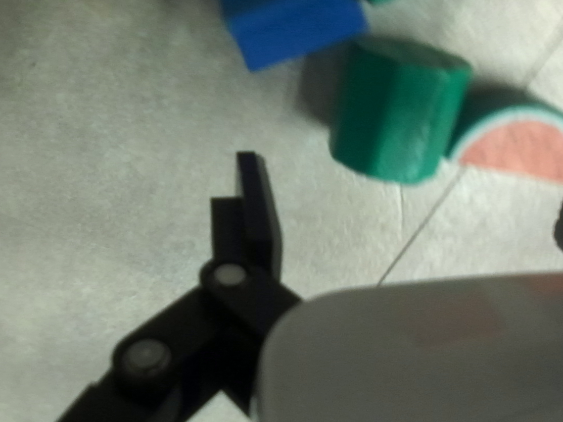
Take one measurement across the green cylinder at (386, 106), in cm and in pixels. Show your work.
Physical size ≈ 3.9 cm
Endpoints: (338, 90), (453, 129)
Size in pixels = √((453 − 338)² + (129 − 90)²) = 121 px
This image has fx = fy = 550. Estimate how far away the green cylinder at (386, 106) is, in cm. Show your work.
Depth = focal length × physical size ÷ size in pixels = 550 × 3.9 ÷ 121 = 17.7 cm
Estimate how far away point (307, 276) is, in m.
0.249
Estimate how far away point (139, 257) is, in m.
0.250
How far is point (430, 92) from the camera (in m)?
0.170
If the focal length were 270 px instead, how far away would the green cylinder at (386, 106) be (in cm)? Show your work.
Depth = focal length × physical size ÷ size in pixels = 270 × 3.9 ÷ 121 = 8.7 cm
